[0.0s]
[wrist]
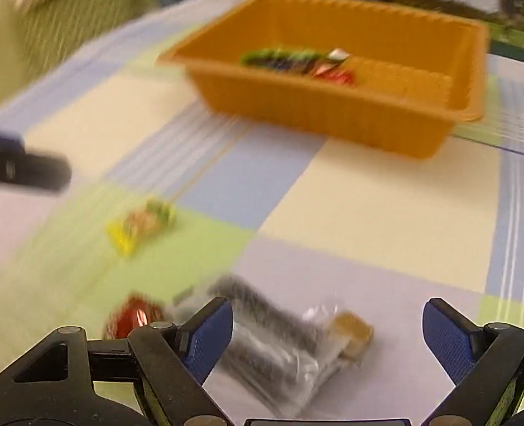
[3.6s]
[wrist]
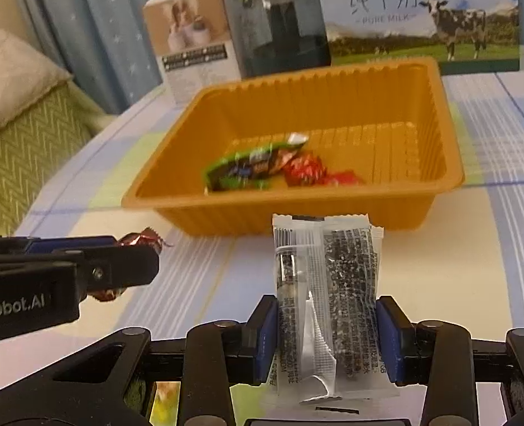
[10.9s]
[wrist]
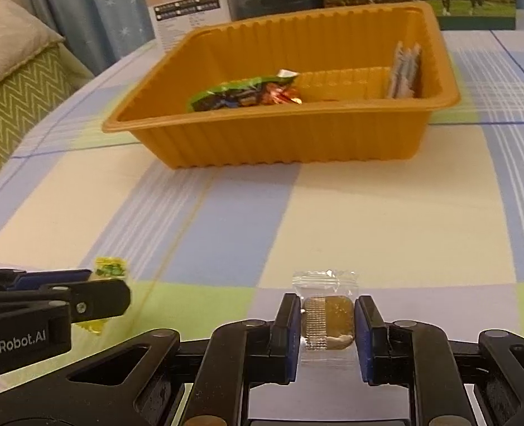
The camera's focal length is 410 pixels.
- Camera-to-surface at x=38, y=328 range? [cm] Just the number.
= 12.3
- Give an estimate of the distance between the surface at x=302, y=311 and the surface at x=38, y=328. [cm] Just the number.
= 9.0
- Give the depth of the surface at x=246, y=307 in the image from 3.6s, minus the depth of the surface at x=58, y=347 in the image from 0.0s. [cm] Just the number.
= 22.1
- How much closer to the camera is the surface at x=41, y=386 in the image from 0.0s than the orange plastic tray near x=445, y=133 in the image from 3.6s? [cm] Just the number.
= 22.8
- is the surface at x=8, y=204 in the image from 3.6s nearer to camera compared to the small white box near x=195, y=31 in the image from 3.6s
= No.
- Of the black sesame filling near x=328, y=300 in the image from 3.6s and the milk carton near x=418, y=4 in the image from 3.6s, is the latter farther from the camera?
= Yes.
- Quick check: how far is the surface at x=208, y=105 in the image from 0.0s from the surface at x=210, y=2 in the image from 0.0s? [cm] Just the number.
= 44.3
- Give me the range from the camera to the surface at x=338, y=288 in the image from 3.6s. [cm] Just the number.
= 14.0
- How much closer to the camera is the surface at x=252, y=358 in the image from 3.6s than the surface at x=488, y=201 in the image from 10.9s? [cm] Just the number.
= 15.4
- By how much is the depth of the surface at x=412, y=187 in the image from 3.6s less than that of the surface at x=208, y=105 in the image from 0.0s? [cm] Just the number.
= 12.6
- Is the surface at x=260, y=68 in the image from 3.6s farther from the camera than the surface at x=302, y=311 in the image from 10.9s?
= Yes.
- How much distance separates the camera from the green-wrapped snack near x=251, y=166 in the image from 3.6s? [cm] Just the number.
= 40.5
